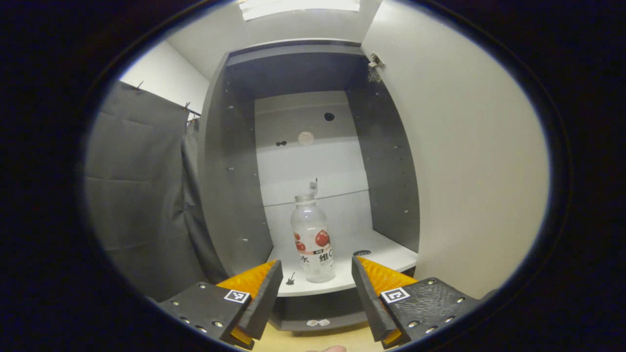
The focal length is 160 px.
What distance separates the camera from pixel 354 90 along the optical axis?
1.425ft

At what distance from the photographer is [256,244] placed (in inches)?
12.97

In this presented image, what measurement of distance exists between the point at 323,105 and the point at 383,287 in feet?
1.947

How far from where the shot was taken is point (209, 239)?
66.8 centimetres

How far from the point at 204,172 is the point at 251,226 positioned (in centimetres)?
20.4

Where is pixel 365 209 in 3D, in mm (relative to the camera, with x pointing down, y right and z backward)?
(122, 180, -505)

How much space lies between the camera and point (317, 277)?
247 mm

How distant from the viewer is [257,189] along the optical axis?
1.455 feet

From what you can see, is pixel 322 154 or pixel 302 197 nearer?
pixel 302 197

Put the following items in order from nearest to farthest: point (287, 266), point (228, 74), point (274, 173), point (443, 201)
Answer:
point (443, 201)
point (228, 74)
point (287, 266)
point (274, 173)

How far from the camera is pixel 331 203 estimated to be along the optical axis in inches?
19.63

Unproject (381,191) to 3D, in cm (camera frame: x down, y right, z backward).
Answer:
(4.3, 19.7, -41.3)

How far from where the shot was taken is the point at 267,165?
49.2cm

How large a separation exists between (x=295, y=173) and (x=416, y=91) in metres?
0.417

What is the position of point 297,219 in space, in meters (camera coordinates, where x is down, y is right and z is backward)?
(0.079, -0.025, -0.256)

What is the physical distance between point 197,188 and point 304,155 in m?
0.704

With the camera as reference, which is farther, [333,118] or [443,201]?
[333,118]

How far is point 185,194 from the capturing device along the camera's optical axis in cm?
71.3

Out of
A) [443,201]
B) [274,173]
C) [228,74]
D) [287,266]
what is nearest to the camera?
[443,201]

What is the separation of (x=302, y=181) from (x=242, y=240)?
0.934ft

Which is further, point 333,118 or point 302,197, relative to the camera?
point 333,118

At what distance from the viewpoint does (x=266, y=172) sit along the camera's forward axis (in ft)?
1.610

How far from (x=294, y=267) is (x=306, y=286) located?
0.311 feet
